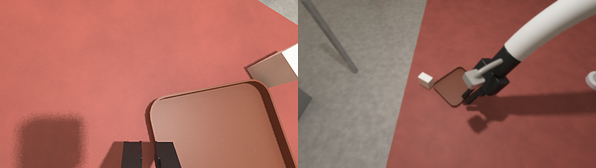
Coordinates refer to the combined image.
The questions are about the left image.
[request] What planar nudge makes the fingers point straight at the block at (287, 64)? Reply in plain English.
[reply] 13 cm right and 6 cm up, then it's aligned.
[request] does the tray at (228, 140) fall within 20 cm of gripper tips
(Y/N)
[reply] Y
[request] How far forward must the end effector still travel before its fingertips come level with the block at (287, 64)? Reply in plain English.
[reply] Something like 4 cm.
